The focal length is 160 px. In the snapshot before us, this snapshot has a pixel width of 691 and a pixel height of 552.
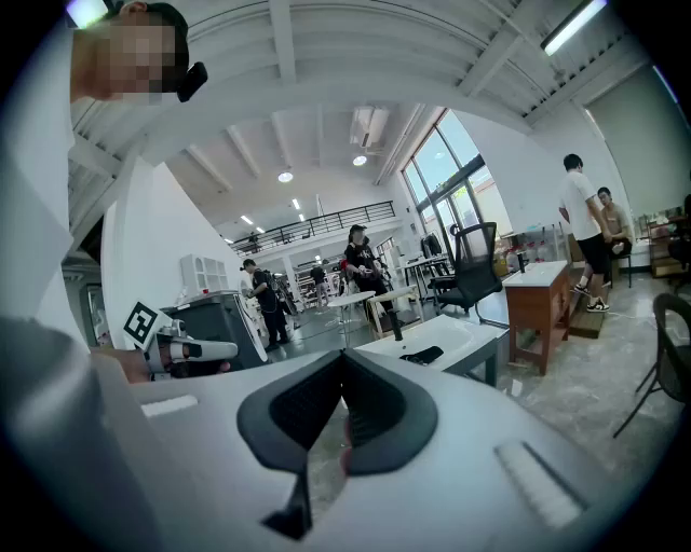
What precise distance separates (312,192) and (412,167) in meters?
3.983

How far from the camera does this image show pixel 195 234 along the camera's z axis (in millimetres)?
2566

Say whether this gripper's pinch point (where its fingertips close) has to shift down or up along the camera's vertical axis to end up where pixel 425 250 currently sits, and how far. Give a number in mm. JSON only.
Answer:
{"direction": "up", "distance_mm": 826}

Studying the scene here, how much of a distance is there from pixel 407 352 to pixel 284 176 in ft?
21.178

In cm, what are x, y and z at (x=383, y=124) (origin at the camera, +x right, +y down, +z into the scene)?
(133.6, -475.5, 407.5)

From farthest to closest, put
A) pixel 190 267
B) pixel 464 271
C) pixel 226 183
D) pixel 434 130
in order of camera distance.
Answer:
pixel 226 183
pixel 434 130
pixel 190 267
pixel 464 271

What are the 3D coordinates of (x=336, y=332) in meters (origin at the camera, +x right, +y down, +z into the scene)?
(-0.101, 1.055, 2.788)

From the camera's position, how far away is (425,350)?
24.01 inches

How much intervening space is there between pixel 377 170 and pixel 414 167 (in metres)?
1.656

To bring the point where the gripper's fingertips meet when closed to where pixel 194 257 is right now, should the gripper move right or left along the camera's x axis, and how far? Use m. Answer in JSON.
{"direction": "left", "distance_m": 2.568}

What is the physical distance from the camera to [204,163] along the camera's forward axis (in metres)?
3.627

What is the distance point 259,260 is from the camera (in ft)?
19.804

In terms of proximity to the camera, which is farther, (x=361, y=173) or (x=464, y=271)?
(x=361, y=173)

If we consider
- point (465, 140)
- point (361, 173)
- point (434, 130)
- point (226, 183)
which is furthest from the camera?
point (361, 173)

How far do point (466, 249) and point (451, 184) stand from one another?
4.342 meters

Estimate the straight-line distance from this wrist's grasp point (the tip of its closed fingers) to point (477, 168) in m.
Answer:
5.206

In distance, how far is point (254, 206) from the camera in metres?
5.733

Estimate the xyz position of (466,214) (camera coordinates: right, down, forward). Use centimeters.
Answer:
(358.1, -169.6, 387.6)

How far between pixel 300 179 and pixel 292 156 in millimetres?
947

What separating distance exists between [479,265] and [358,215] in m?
5.992

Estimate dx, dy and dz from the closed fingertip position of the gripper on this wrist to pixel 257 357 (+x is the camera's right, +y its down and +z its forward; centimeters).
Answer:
(-84.6, 80.2, 133.4)

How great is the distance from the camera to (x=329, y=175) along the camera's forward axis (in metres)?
5.993

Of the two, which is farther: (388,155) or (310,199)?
(310,199)

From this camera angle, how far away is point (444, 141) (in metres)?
3.470

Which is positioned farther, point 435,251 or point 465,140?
point 435,251

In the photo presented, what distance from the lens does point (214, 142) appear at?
3.294 meters

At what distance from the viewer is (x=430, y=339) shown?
2.670ft
